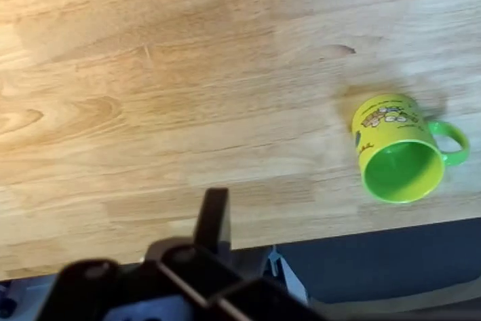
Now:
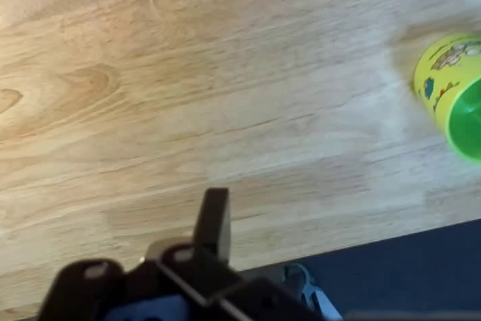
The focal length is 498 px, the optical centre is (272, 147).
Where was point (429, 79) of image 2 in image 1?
[358, 132]
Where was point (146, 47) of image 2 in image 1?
[142, 87]
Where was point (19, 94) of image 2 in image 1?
[40, 114]
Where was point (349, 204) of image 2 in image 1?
[298, 210]
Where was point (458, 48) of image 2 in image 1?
[382, 111]
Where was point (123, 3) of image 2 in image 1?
[125, 54]
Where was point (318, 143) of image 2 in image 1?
[275, 164]
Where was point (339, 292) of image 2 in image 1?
[301, 261]
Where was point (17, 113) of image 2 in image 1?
[39, 127]
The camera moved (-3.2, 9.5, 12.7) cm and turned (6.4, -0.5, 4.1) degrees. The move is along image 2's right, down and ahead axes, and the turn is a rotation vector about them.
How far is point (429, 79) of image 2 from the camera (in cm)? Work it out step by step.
Same point in image 1: (358, 132)
Lens distortion: small
Corrected for the turn = (358, 132) rotated by (-6.4, 0.5, -4.1) degrees = (363, 181)
Disparity in y = 181 - 79 = 102 px
Pixels from centre = 181 - 147 = 34 px
Depth = (focal length * move down - pixels from centre * move ahead) / disparity = (498 * 9.5 - 34 * 12.7) / 102 = (4731 - 431.8) / 102 = 4299.2 / 102 = 42.1 cm
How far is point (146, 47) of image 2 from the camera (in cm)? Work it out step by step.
Same point in image 1: (142, 87)
Lens distortion: small
Corrected for the turn = (142, 87) rotated by (-6.4, 0.5, -4.1) degrees = (145, 152)
Disparity in y = 152 - 47 = 105 px
Pixels from centre = 152 - 147 = 5 px
Depth = (focal length * move down - pixels from centre * move ahead) / disparity = (498 * 9.5 - 5 * 12.7) / 105 = (4731 - 63.5) / 105 = 4667.5 / 105 = 44.5 cm
